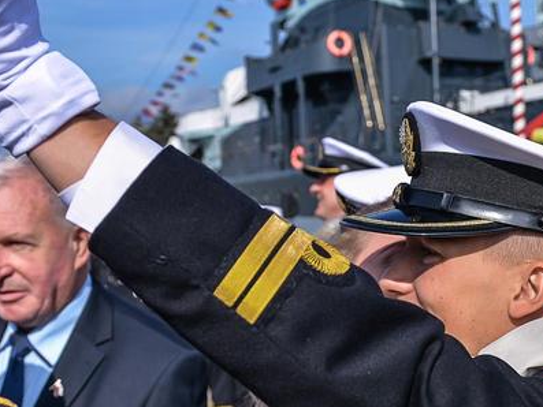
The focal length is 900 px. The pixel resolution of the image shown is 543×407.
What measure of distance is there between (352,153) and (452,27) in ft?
48.0

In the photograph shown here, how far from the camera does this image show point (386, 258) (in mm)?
1540

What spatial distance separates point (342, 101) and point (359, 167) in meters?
14.8

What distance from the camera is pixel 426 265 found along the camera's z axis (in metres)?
1.38

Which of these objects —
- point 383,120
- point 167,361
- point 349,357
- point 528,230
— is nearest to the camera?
point 349,357

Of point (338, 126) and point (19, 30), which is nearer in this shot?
point (19, 30)

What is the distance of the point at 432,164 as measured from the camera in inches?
52.2

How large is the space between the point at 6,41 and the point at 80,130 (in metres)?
0.12

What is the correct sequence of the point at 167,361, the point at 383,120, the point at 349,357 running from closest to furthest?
the point at 349,357, the point at 167,361, the point at 383,120

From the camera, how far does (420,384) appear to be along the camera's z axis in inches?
35.3

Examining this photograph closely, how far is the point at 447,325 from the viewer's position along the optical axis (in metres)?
1.30

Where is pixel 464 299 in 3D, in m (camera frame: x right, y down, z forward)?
(0.28, 0.14, 1.28)

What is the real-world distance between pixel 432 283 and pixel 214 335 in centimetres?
49

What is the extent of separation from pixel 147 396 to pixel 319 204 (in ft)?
10.7

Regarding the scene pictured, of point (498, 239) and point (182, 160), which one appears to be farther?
point (498, 239)

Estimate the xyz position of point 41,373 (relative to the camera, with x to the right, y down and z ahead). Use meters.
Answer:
(-0.59, 0.45, 2.42)

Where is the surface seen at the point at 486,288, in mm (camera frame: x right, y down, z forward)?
(310, 123, 1276)

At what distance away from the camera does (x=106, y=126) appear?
3.27 ft

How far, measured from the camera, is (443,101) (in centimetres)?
1754

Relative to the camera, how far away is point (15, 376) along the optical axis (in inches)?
97.4

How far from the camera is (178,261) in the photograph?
36.2 inches

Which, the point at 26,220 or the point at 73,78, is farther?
the point at 26,220

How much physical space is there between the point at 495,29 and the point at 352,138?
4393mm
